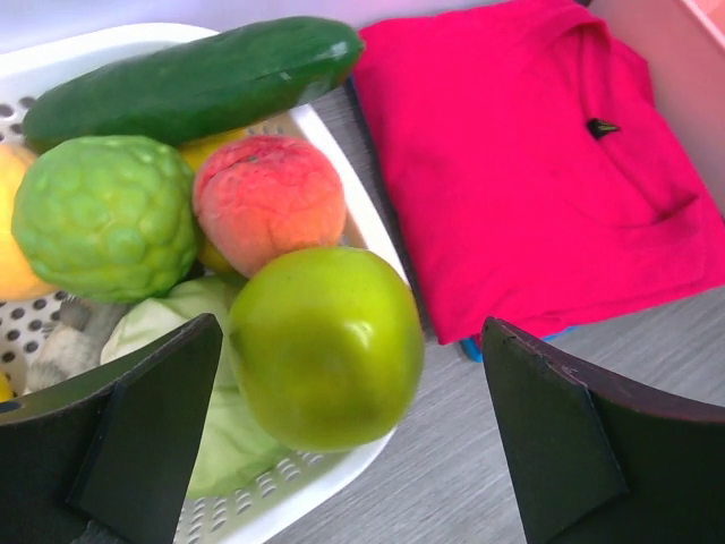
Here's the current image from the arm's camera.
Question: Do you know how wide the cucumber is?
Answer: Somewhere near 40 mm.

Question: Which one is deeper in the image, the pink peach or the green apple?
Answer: The farther one is the pink peach.

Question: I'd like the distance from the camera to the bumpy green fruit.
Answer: Roughly 159 mm from the viewpoint.

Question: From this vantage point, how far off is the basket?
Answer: 203 mm.

